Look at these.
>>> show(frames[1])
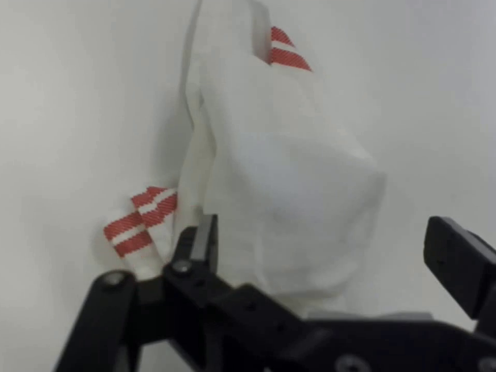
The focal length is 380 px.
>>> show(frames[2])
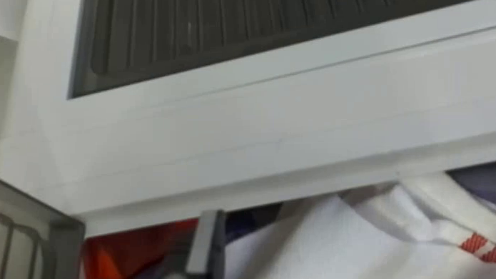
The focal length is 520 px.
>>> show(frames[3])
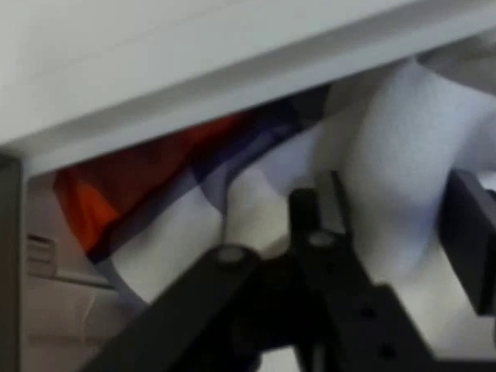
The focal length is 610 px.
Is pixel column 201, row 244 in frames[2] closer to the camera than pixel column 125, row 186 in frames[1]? Yep
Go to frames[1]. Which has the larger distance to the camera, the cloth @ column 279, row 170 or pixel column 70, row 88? Pixel column 70, row 88
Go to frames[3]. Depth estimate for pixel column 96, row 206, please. Approximately 233 mm
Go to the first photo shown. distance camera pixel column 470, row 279 Approximately 130 mm
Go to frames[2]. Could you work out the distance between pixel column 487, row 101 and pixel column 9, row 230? Approximately 176 mm
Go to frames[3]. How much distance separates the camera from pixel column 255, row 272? Approximately 118 mm
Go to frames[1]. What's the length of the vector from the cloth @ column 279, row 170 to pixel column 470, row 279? Approximately 101 mm
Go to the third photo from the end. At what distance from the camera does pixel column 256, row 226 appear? Approximately 203 mm
